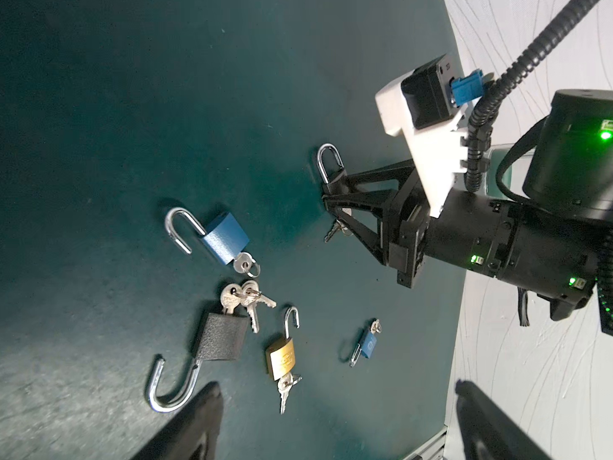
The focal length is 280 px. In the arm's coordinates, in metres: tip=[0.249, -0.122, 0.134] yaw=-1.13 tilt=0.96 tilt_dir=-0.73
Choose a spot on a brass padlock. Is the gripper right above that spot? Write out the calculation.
Brass padlock: pixel (282, 349)
Where the gripper would land: (163, 310)
Error right in the image ≈ 0.082 m
Error up in the image ≈ -0.054 m
Image right, in the arm's axes = (cos(yaw), sin(yaw)) = (cos(-1.13), sin(-1.13)) = (0.427, -0.904)
Image up, in the arm's axes = (-sin(yaw), cos(yaw)) = (0.904, 0.427)
Move = error right × image right + error up × image up = 0.082 × (0.427, -0.904) + (-0.054) × (0.904, 0.427) = (-0.014, -0.097) m
Goal = tip + move = (0.249, -0.122) + (-0.014, -0.097) = (0.235, -0.219) m
Distance to move = √((-0.014)² + (-0.097)²) = 0.098 m
Lined up (within 0.02 m)? 0.098 ≥ 0.02, so no
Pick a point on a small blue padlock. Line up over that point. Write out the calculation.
Small blue padlock: pixel (223, 236)
Where the gripper would land: (163, 310)
Error right in the image ≈ 0.034 m
Error up in the image ≈ 0.039 m
Image right, in the arm's axes = (cos(yaw), sin(yaw)) = (cos(-1.13), sin(-1.13)) = (0.427, -0.904)
Image up, in the arm's axes = (-sin(yaw), cos(yaw)) = (0.904, 0.427)
Move = error right × image right + error up × image up = 0.034 × (0.427, -0.904) + 0.039 × (0.904, 0.427) = (0.050, -0.014) m
Goal = tip + move = (0.249, -0.122) + (0.050, -0.014) = (0.299, -0.136) m
Distance to move = √(0.050² + (-0.014)²) = 0.052 m
Lined up to begin with (within 0.02 m)? 0.052 ≥ 0.02, so no
